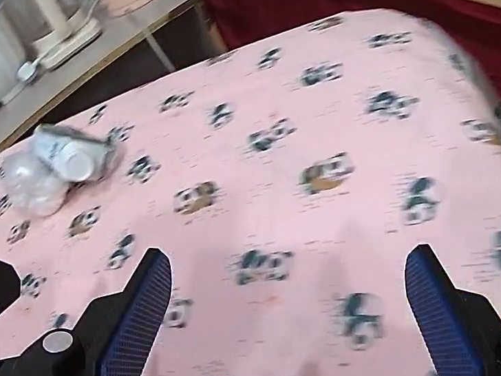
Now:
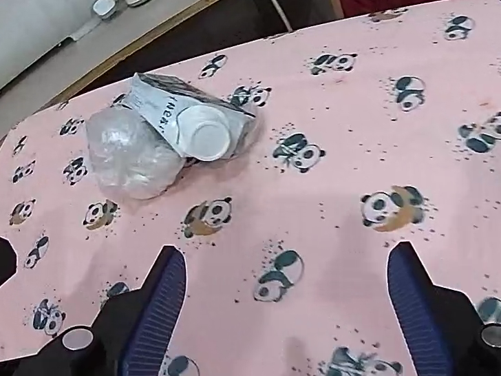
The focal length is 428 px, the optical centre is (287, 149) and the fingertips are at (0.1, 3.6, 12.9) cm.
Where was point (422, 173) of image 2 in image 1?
[218, 172]
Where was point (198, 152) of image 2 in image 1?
[73, 175]
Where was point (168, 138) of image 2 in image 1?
[56, 168]
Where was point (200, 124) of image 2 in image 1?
[71, 155]
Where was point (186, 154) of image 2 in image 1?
[68, 178]
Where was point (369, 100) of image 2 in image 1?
[193, 126]
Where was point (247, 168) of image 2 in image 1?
[110, 185]
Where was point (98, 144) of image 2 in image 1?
[9, 177]
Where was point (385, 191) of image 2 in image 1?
[191, 188]
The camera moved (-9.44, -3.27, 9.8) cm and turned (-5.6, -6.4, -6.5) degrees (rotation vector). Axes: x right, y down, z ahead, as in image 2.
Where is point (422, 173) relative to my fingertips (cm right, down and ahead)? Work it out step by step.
In image 1: (218, 172)
Lens distortion: small
Without the rotation = (218, 172) rotated by (5.6, 6.4, 6.5) degrees = (267, 125)
Parallax in x = 267 − 422 = -155 px
Pixels from centre = 267 − 287 = -20 px
Depth = (focal length × move right − pixels from centre × move ahead) ÷ parallax = (428 × (-9.44) − (-20) × 9.8) ÷ (-155) = (-4040.32 − (-196)) ÷ (-155) = -3844.32 ÷ (-155) = 24.8 cm
Right of the camera ≈ 8.1 cm
Down from the camera ≈ 1.4 cm
Offset = (right, down, depth) − fingertips = (8.1, 1.4, 24.8) − (0.1, 3.6, 12.9) = (8.0, -2.2, 11.9) cm
Is that point where the fingertips would close? no
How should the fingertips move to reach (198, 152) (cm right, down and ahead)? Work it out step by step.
In image 1: (73, 175)
Lens distortion: too large to triangulate
Depth ≈ 26.6 cm
Right of the camera = (x − centre x) × depth ÷ focal length = (198 − 287) × 26.6 ÷ 428 = -5.5 cm
Down from the camera = (y − centre y) × depth ÷ focal length = (152 − 149) × 26.6 ÷ 428 = 0.2 cm
Offset = (right, down, depth) − fingertips = (-5.5, 0.2, 26.6) − (0.1, 3.6, 12.9) = (-5.6, -3.4, 13.7) cm
Is that point where the fingertips would close? no
